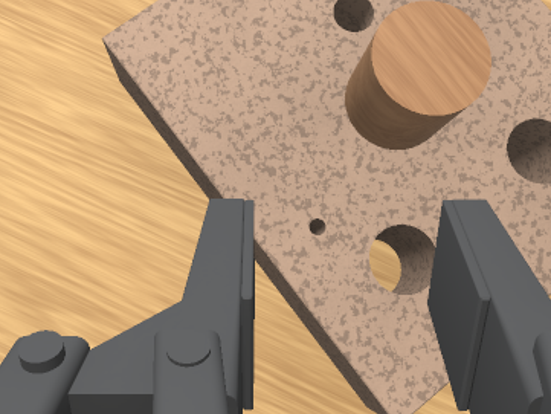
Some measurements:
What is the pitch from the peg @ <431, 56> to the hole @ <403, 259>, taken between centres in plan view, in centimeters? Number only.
6
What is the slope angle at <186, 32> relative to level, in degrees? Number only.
0
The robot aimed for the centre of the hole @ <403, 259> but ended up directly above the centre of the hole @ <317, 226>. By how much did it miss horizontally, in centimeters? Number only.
3
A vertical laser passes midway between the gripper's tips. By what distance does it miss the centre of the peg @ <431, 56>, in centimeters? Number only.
8
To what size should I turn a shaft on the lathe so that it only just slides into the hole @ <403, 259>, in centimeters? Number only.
2
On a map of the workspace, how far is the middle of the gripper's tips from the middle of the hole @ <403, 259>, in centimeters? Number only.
4
